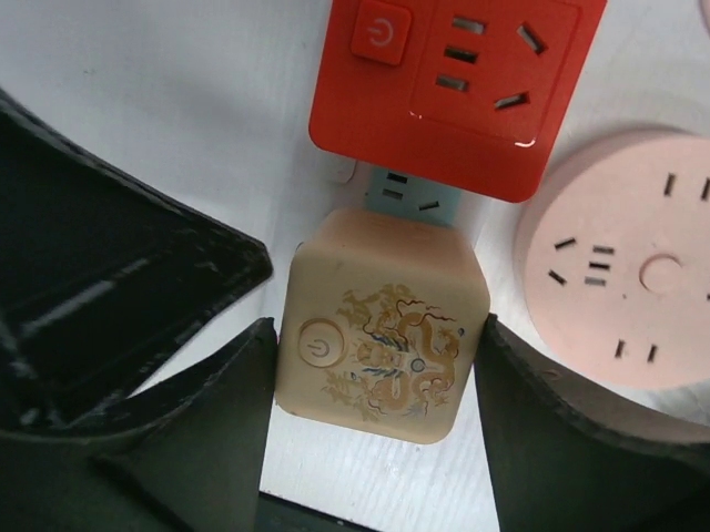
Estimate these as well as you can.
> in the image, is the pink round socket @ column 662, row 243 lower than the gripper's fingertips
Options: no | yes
no
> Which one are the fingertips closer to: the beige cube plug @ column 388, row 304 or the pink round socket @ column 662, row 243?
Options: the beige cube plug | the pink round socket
the beige cube plug
